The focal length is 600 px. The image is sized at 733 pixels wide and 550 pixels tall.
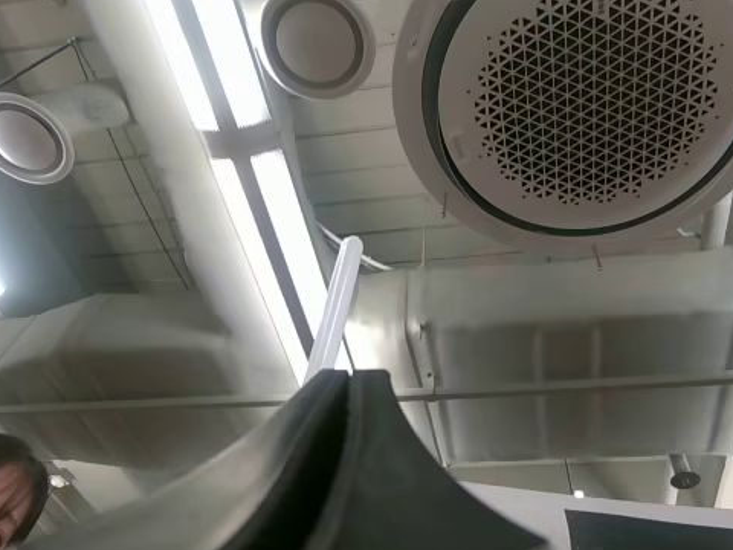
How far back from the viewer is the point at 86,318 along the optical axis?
2556 mm

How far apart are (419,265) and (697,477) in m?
1.658

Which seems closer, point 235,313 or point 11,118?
point 11,118

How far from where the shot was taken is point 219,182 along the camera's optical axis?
173.4 cm

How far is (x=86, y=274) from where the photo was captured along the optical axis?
10.063ft

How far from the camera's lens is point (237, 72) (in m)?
1.519

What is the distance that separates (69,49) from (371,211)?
1.258 meters

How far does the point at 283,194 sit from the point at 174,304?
0.947m

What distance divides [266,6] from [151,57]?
14.69 inches

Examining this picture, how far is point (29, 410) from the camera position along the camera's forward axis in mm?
2626

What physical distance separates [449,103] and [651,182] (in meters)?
0.597

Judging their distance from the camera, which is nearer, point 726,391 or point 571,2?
point 571,2

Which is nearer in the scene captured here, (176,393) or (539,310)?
(539,310)

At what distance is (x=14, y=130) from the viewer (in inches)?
68.53

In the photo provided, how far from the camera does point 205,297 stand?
2148mm

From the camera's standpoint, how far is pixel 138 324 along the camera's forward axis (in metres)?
2.409

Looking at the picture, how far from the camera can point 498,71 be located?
56.65 inches

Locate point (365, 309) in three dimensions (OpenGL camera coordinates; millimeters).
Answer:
(1, -136, -2419)

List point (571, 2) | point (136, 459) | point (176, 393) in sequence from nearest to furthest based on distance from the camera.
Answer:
point (571, 2), point (176, 393), point (136, 459)

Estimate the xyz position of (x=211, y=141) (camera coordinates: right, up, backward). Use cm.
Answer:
(-42.1, 36.7, -164.7)

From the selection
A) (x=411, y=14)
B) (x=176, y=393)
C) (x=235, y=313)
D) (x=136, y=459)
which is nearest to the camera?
(x=411, y=14)

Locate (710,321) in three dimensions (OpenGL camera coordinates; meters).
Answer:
(1.221, -0.168, -2.014)

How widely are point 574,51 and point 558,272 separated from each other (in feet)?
3.546
